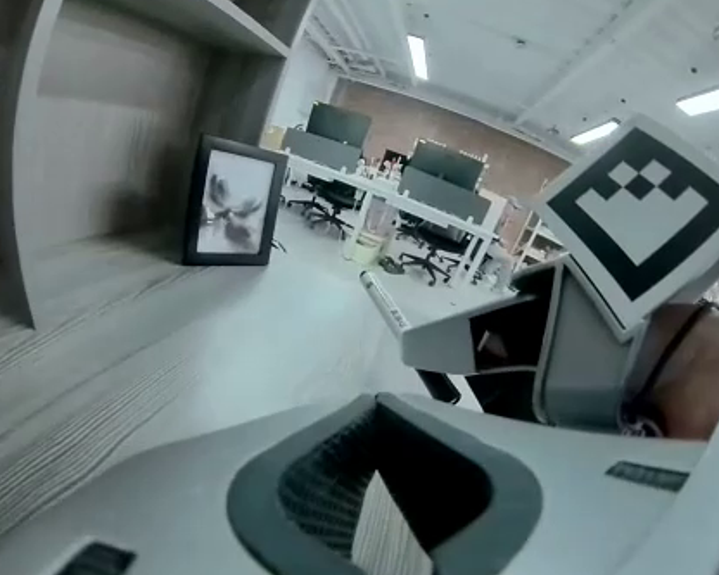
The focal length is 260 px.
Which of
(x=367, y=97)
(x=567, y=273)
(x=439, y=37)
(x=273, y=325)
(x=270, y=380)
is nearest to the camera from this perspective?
(x=567, y=273)

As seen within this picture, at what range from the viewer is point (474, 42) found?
2125 mm

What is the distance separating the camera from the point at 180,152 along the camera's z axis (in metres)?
0.307

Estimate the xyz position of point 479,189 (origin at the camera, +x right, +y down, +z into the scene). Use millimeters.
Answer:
(1038, -841, 2013)

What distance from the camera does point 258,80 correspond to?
25.5 cm

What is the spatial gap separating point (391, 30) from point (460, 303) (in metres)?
3.517

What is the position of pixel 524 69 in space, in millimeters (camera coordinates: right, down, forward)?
(2035, -2652, 2211)

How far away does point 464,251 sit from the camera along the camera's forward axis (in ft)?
8.452

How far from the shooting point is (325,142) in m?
2.122

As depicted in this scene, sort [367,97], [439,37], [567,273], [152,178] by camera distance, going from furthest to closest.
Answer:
[367,97] → [439,37] → [152,178] → [567,273]

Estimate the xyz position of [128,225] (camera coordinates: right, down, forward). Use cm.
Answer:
(-31.5, -7.6, 28.4)

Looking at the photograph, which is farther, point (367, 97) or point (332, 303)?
point (367, 97)

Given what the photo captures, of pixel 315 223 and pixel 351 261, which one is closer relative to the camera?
pixel 351 261

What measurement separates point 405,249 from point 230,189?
3.094m

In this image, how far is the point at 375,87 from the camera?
3.780 meters

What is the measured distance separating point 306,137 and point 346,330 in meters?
2.379

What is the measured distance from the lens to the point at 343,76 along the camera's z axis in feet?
12.558

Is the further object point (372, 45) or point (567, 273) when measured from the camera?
point (372, 45)

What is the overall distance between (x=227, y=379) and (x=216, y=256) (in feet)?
0.585

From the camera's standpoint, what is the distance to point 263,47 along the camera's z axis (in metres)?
0.216

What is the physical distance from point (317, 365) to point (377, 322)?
0.119m

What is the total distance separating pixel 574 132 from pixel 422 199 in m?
3.433

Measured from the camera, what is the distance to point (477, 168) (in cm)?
190.0
